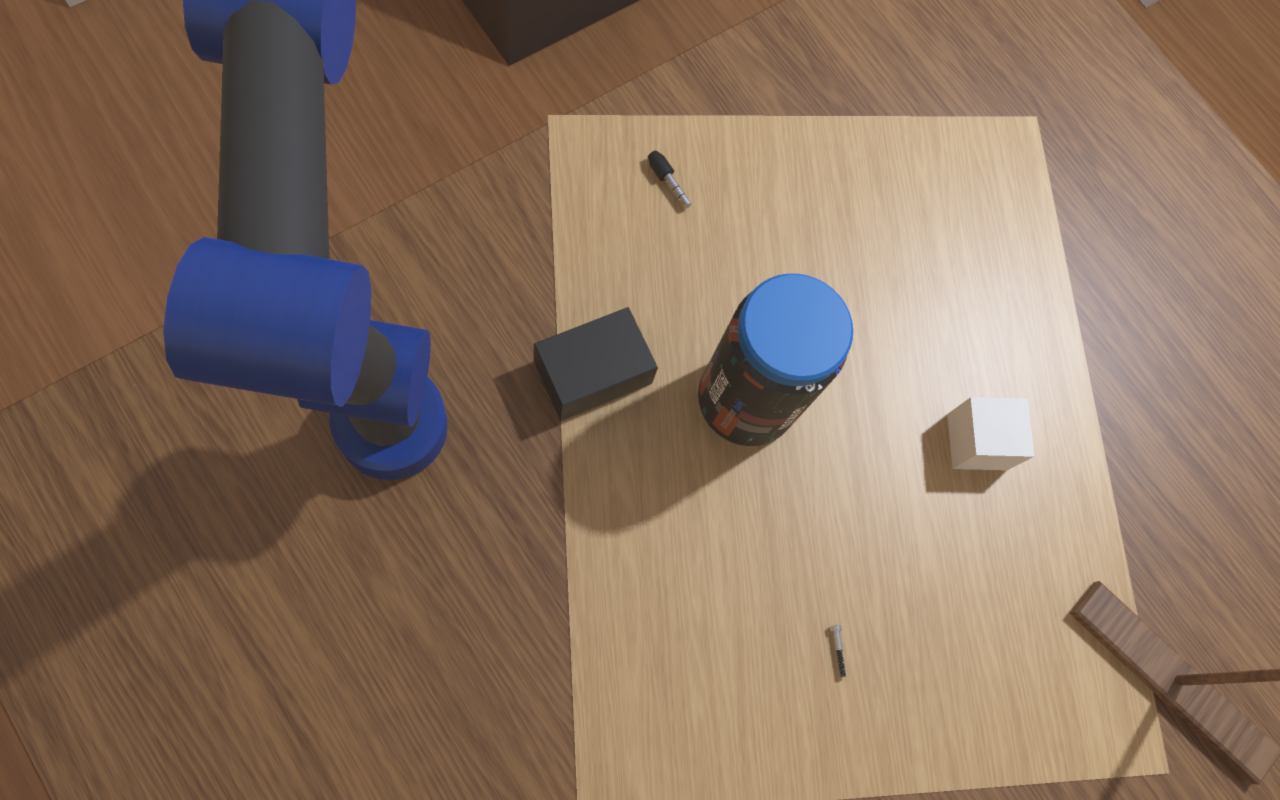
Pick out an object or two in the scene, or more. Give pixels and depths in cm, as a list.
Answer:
- jar (775, 358): 58.3 cm
- plug (666, 175): 76.7 cm

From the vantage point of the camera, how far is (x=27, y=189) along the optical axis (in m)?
1.69

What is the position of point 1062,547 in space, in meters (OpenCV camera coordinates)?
(0.300, 0.105, 0.723)

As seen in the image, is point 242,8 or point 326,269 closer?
point 326,269

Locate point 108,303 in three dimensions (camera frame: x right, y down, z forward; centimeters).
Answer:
(-86.1, -15.6, 165.1)

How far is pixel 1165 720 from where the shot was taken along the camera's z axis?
2.279 ft

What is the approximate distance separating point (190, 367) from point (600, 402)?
358mm

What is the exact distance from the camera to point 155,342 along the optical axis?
69.8cm

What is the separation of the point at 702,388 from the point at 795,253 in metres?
0.14

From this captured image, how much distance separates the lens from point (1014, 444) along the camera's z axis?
69.7 cm

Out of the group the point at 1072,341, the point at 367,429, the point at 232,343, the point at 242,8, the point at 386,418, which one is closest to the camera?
the point at 232,343

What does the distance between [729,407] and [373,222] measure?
29.7 centimetres

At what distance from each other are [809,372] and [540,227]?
26.6 cm

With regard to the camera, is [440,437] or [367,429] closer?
[367,429]

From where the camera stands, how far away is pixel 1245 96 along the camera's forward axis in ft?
6.62

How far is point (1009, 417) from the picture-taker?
27.67 inches

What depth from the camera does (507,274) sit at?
2.429ft

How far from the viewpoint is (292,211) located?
1.322 feet
